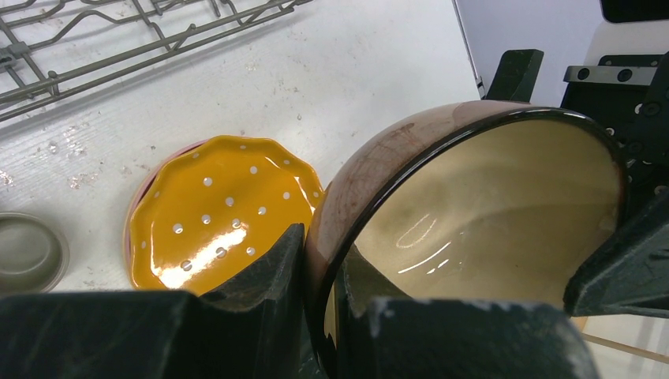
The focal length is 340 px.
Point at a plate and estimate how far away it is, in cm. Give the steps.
Position in the image: (226, 197)
Edges: (129, 265), (295, 157)
Apparent span = sqrt((295 - 129)**2 + (265 - 157)**2) = 198 px
Physical span ~ 17.4 cm
Distance from the camera = focal length * physical span / apparent span = 340 * 17.4 / 198 = 29.9 cm
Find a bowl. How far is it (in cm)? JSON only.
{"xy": [475, 199], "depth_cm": 16.7}
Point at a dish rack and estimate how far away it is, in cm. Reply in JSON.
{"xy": [38, 83], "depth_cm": 27.4}
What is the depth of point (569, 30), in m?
0.582
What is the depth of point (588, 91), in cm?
19.1
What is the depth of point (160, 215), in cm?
29.3
